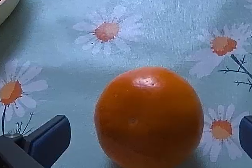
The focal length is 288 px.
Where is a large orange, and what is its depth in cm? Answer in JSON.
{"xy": [149, 119], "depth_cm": 13.0}
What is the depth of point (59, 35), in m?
0.243
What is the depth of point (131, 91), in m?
0.138
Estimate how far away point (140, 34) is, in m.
0.235
